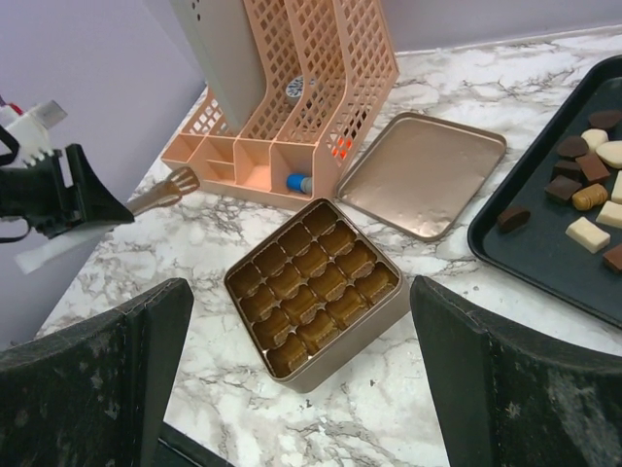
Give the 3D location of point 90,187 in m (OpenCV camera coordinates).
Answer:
(-0.284, -0.062, 0.480)

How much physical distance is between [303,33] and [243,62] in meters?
0.104

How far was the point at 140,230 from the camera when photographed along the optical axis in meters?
0.757

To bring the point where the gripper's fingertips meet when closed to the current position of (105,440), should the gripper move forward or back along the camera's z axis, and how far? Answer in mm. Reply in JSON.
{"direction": "back", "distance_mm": 61}

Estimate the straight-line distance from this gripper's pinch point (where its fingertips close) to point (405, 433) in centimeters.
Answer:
30.8

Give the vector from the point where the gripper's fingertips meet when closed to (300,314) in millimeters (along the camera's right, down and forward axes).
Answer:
(-10, 74, 306)

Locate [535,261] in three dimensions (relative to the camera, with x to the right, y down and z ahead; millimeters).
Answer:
(242, 27, 414)

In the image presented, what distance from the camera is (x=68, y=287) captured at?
794 millimetres

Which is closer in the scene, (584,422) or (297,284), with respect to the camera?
(584,422)

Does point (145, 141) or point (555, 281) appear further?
point (145, 141)

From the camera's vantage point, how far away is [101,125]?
81.0 cm

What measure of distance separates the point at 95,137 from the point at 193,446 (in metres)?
0.659

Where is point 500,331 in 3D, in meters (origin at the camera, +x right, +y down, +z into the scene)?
(0.043, 0.022, 0.087)

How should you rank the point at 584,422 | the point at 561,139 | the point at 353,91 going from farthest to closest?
the point at 353,91, the point at 561,139, the point at 584,422

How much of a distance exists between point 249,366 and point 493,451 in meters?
0.449

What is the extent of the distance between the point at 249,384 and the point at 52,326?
0.471 meters

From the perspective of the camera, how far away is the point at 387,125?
61.0 cm

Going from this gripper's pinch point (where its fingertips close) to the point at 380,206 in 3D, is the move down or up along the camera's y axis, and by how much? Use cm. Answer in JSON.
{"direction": "up", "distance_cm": 6.1}

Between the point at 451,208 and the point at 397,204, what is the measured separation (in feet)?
0.241

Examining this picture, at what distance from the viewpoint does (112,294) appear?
0.688 metres

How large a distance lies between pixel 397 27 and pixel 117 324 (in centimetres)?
74.3

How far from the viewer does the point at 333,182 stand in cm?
58.4

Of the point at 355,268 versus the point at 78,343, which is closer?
the point at 78,343

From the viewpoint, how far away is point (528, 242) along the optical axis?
0.428 metres

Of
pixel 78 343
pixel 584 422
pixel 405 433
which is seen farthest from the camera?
pixel 405 433

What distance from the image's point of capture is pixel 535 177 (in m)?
0.466

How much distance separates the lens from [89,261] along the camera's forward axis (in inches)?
30.47
